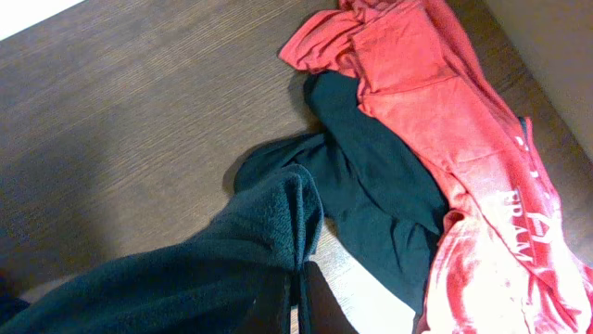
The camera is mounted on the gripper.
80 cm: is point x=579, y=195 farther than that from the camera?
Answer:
no
